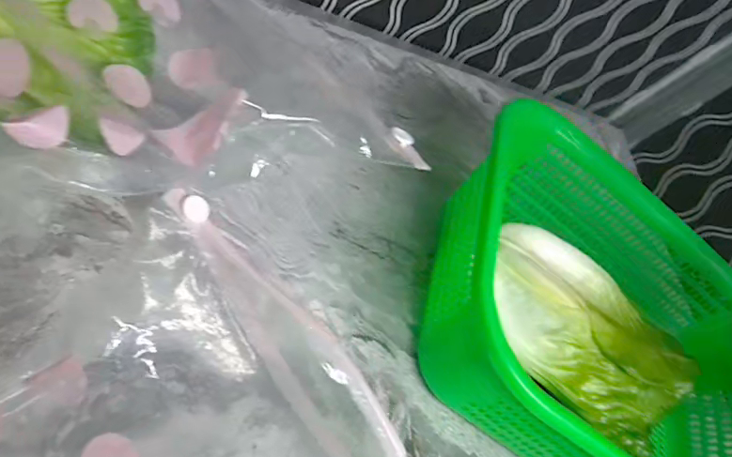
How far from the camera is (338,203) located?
1.674ft

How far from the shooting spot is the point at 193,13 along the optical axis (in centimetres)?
35.1

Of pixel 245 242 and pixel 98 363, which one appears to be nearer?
pixel 98 363

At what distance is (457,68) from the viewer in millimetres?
768

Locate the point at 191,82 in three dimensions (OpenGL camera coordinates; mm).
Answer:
(-93, 71, -326)

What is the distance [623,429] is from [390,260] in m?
0.197

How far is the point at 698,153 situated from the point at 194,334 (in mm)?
758

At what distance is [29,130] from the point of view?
222 mm

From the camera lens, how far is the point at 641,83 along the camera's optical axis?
918mm

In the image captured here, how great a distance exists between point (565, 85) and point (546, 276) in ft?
1.419

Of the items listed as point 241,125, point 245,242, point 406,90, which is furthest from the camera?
point 406,90

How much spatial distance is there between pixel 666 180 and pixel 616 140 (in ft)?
0.255

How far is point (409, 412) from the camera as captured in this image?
0.464m

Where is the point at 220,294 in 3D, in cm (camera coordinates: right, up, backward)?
(-9.5, -3.9, -39.3)

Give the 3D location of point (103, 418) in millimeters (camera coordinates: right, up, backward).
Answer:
(-141, -95, -310)

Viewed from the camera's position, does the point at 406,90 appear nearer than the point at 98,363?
No

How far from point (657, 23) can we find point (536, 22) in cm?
15.3

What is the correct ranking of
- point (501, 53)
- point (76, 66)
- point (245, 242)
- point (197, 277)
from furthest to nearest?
point (501, 53)
point (245, 242)
point (197, 277)
point (76, 66)

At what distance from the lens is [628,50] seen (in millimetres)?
855

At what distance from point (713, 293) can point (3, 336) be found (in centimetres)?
60.5

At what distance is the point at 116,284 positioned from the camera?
0.350 m

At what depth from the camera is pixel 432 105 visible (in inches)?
26.02

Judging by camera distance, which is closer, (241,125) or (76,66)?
(76,66)
